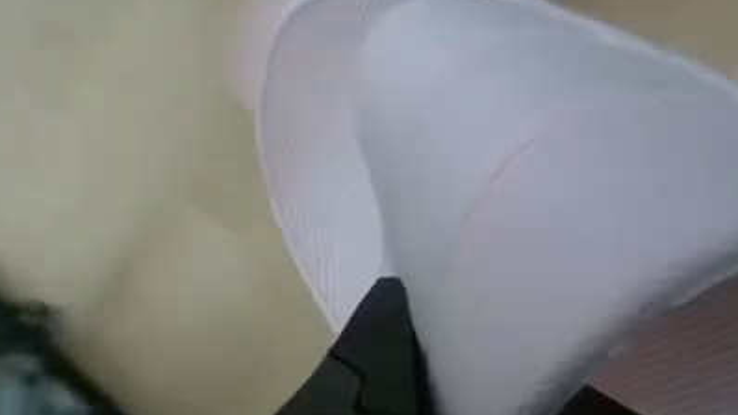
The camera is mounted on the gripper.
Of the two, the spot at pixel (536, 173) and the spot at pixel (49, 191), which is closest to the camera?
The spot at pixel (536, 173) is the nearer one.
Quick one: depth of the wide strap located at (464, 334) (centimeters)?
7.7 cm.
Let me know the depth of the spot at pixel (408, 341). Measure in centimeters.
Around 8.2 cm.
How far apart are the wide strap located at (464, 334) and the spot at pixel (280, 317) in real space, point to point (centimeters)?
Roughly 24.2 cm.
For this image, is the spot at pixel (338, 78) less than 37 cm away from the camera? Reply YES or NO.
YES
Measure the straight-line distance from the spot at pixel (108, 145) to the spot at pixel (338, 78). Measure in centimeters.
~24.3 cm
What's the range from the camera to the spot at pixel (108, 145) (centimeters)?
Roughly 35.1 cm from the viewpoint.
